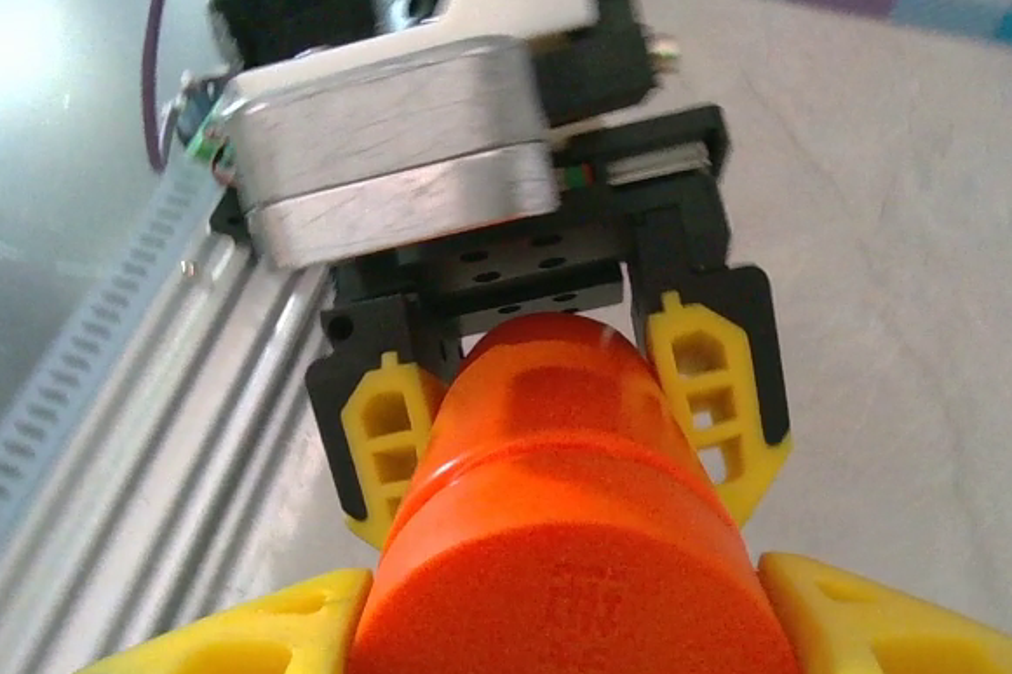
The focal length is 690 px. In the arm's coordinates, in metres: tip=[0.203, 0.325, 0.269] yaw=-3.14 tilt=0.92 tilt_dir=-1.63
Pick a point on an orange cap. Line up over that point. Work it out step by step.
Orange cap: pixel (570, 631)
Spot straight below the gripper: (518, 605)
Offset right in the picture ≈ 0.002 m
Offset up in the picture ≈ -0.006 m
Picture right, in the arm's axes = (cos(yaw), sin(yaw)) = (cos(-3.14), sin(-3.14)) = (-1.000, -0.002)
Picture up, in the arm's axes = (-sin(yaw), cos(yaw)) = (0.002, -1.000)
Move = offset right × picture right + offset up × picture up = 0.002 × (-1.000, -0.002) + (-0.006) × (0.002, -1.000) = (-0.002, 0.006) m
New position = tip + move = (0.203, 0.325) + (-0.002, 0.006) = (0.201, 0.331) m
Distance to move = √((-0.002)² + 0.006²) = 0.006 m
Already lined up (within 0.02 m)? 0.006 < 0.02, so yes
